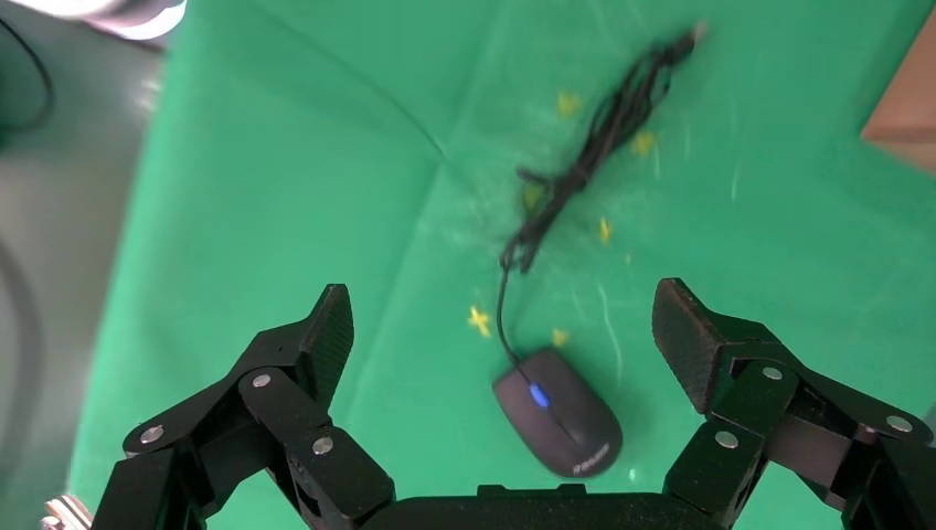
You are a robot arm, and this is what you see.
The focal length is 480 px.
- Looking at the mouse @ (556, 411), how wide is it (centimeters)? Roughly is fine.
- About 6 cm across.
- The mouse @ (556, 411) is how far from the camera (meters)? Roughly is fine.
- The mouse @ (556, 411) sits about 0.31 m away.
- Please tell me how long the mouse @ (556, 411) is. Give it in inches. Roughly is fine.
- Roughly 4 in at its longest.
